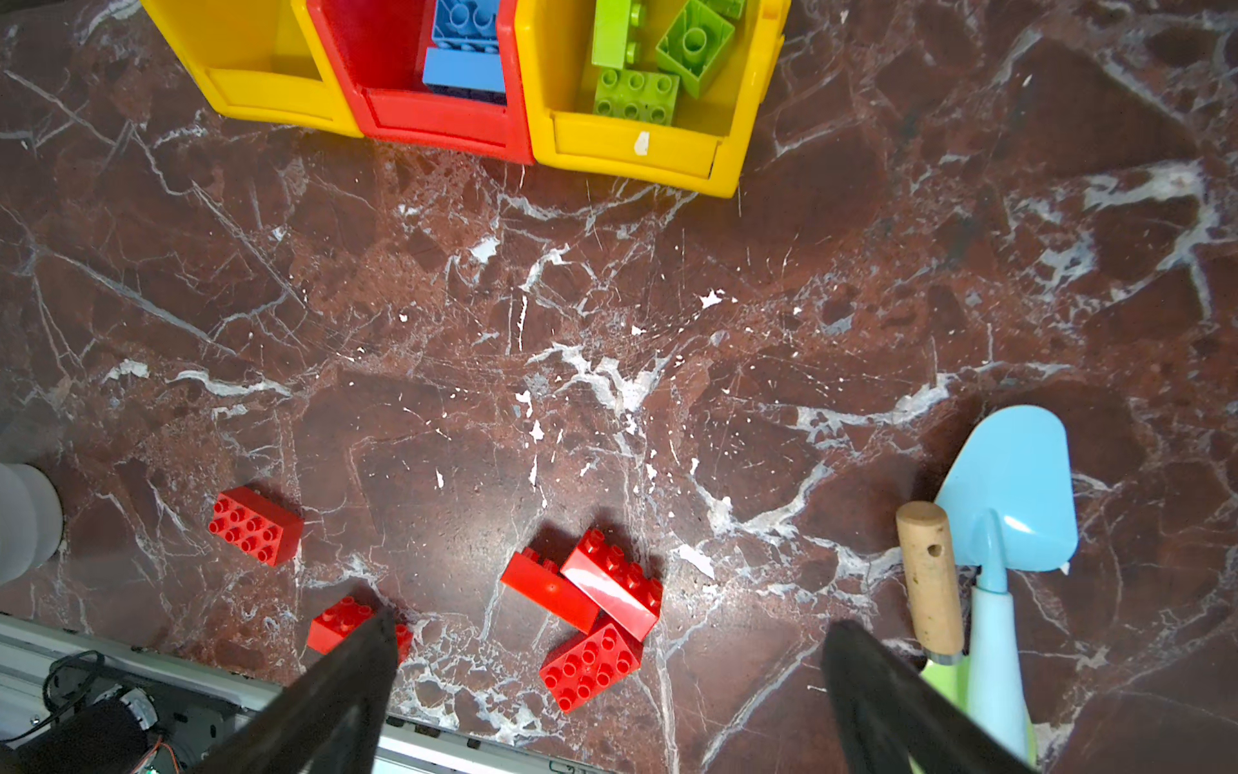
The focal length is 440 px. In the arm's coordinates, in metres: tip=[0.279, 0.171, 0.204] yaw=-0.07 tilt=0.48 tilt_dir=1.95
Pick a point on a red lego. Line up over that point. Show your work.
Red lego: pixel (612, 578)
Where the gripper would land: (666, 460)
Offset right in the image ≈ -0.030 m
Offset up in the image ≈ -0.062 m
Image right, in the arm's axes = (cos(yaw), sin(yaw)) = (cos(-0.07), sin(-0.07)) = (0.998, -0.070)
Image up, in the arm's axes = (-sin(yaw), cos(yaw)) = (0.070, 0.998)
Move = offset right · image right + offset up · image up = -0.030 · (0.998, -0.070) + (-0.062) · (0.070, 0.998) = (-0.034, -0.060) m
Target = tip + move = (0.279, 0.171) + (-0.034, -0.060) = (0.245, 0.111) m
Distance to move = √((-0.034)² + (-0.060)²) = 0.069 m
Already lined up (within 0.02 m)? 0.069 ≥ 0.02, so no
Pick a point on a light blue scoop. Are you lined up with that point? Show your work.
Light blue scoop: pixel (1008, 495)
Where the gripper would land: (666, 460)
Offset right in the image ≈ 0.186 m
Offset up in the image ≈ -0.010 m
Image right, in the arm's axes = (cos(yaw), sin(yaw)) = (cos(-0.07), sin(-0.07)) = (0.998, -0.070)
Image up, in the arm's axes = (-sin(yaw), cos(yaw)) = (0.070, 0.998)
Move = offset right · image right + offset up · image up = 0.186 · (0.998, -0.070) + (-0.010) · (0.070, 0.998) = (0.185, -0.023) m
Target = tip + move = (0.279, 0.171) + (0.185, -0.023) = (0.464, 0.148) m
Distance to move = √(0.185² + (-0.023)²) = 0.186 m
Lined up (within 0.02 m)? 0.186 ≥ 0.02, so no
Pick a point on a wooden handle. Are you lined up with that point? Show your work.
Wooden handle: pixel (922, 520)
Where the gripper would land: (666, 460)
Offset right in the image ≈ 0.135 m
Offset up in the image ≈ -0.018 m
Image right, in the arm's axes = (cos(yaw), sin(yaw)) = (cos(-0.07), sin(-0.07)) = (0.998, -0.070)
Image up, in the arm's axes = (-sin(yaw), cos(yaw)) = (0.070, 0.998)
Move = offset right · image right + offset up · image up = 0.135 · (0.998, -0.070) + (-0.018) · (0.070, 0.998) = (0.133, -0.027) m
Target = tip + move = (0.279, 0.171) + (0.133, -0.027) = (0.412, 0.144) m
Distance to move = √(0.133² + (-0.027)²) = 0.136 m
Lined up (within 0.02 m)? 0.136 ≥ 0.02, so no
